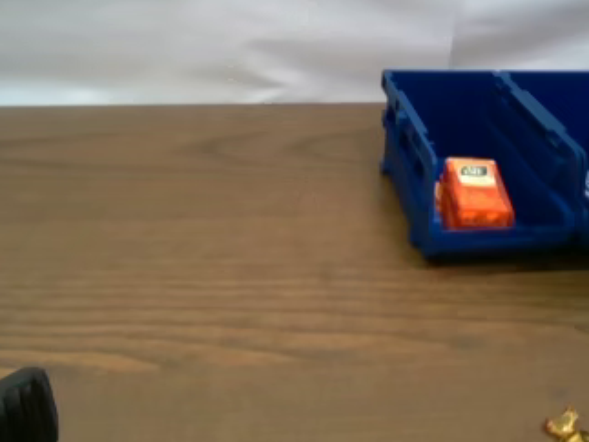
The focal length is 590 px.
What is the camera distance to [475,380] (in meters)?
0.32

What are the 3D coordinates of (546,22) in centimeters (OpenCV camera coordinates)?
(25.0, -19.6, 56.2)

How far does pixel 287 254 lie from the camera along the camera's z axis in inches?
16.22

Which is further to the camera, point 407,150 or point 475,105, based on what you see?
point 475,105

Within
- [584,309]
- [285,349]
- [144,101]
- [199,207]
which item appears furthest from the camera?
[144,101]

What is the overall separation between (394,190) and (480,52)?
7.95 inches

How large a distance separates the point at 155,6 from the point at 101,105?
11.9 centimetres

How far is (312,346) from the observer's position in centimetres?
34.4

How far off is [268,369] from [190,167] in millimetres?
235

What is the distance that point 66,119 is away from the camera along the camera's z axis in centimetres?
58.0

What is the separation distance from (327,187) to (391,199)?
5.4 centimetres

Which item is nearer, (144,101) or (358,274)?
(358,274)

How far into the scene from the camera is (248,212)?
0.46 m

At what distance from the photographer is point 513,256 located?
0.41 m

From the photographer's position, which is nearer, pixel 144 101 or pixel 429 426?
pixel 429 426

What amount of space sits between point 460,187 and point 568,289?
98mm

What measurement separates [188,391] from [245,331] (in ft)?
0.17

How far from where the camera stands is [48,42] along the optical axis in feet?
1.84

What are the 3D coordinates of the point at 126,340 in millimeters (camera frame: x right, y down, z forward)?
(-95, 68, 346)

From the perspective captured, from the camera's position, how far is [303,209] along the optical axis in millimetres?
458

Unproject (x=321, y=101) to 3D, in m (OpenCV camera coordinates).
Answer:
(0.029, -0.124, 0.607)

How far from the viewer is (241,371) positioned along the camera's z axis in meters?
0.33

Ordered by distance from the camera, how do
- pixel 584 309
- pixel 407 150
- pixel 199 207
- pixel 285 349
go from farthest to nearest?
pixel 199 207
pixel 407 150
pixel 584 309
pixel 285 349
